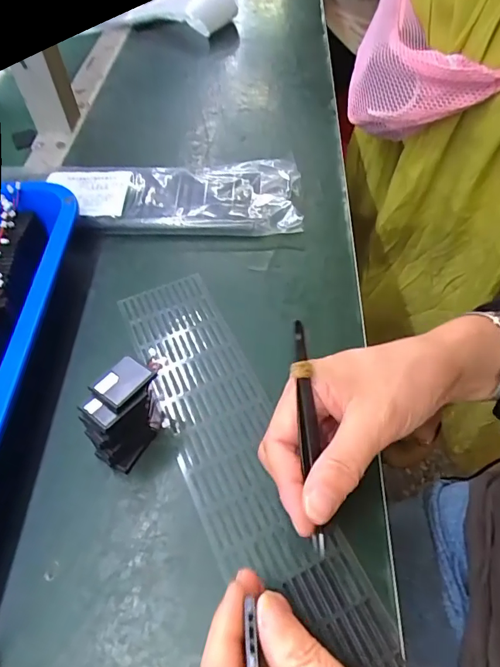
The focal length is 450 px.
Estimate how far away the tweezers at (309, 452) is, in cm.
23.4
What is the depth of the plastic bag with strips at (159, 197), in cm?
42.9
